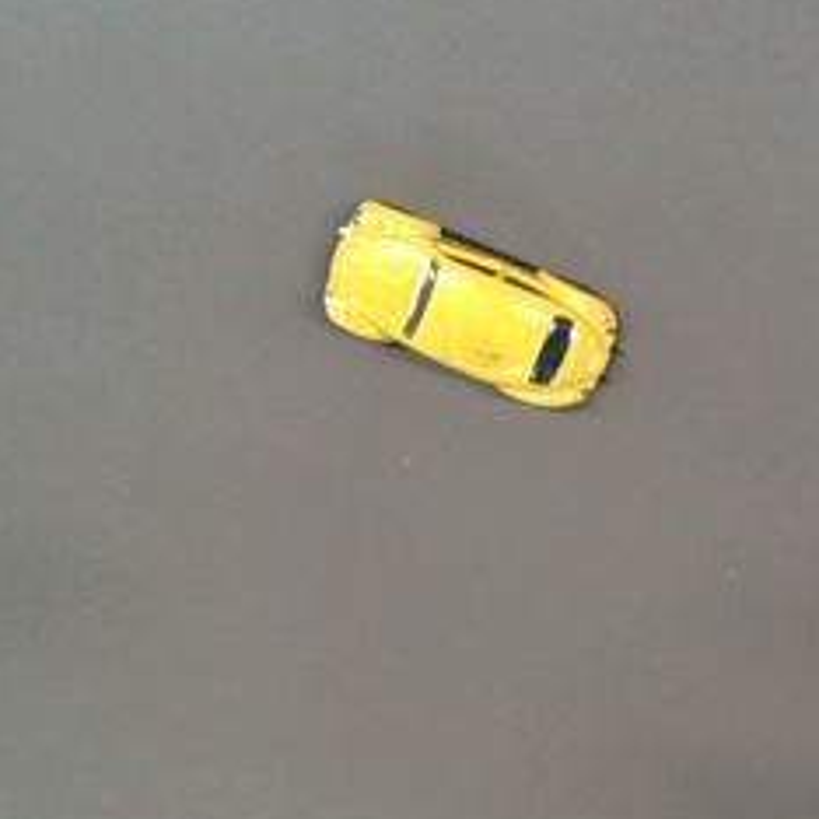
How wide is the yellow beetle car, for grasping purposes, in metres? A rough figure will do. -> 0.04 m
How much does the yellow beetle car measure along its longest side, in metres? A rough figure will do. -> 0.11 m
